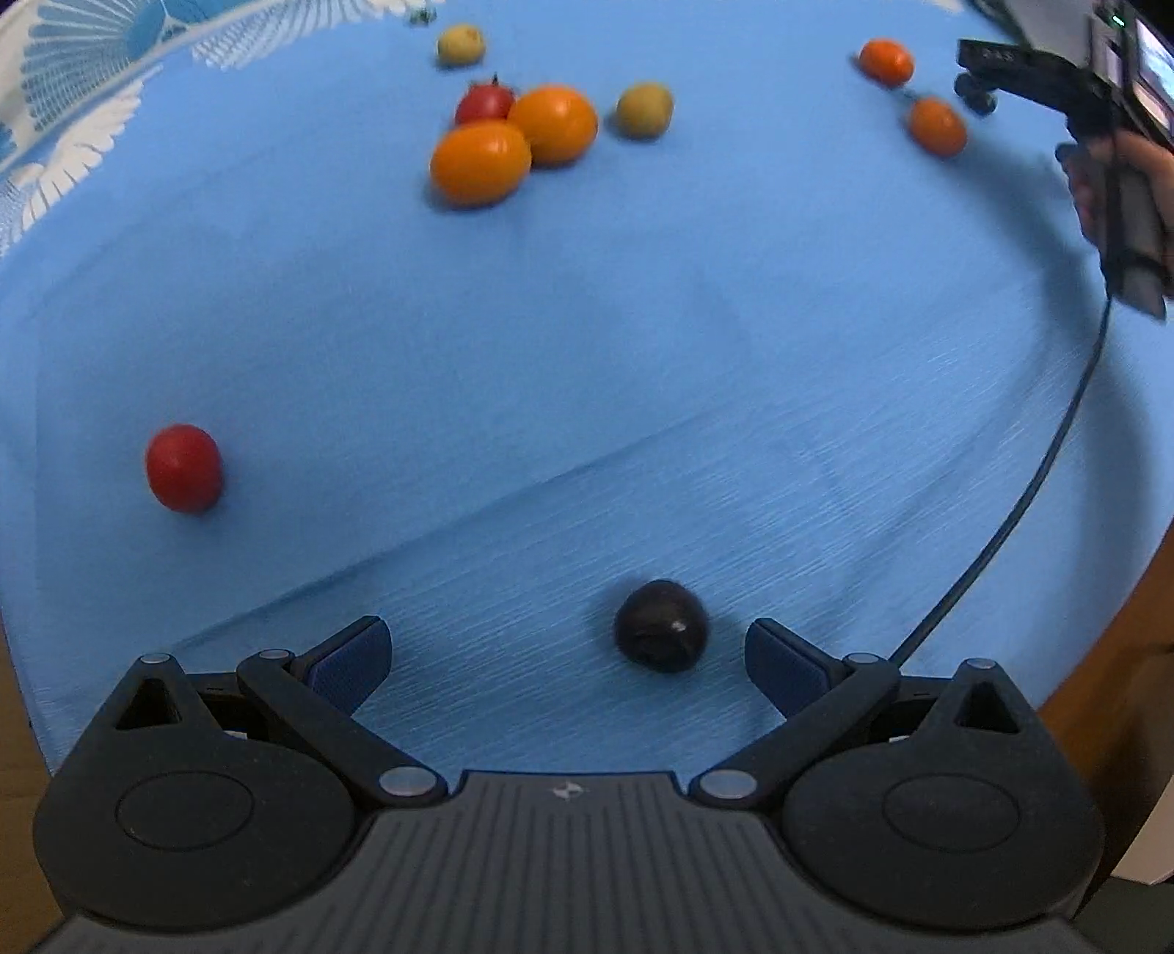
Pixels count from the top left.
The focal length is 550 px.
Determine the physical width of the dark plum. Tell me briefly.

Something like 1.0 inches.

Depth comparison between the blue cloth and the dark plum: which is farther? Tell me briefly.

That's the blue cloth.

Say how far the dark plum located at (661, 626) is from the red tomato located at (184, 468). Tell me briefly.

The distance is about 6.1 inches.

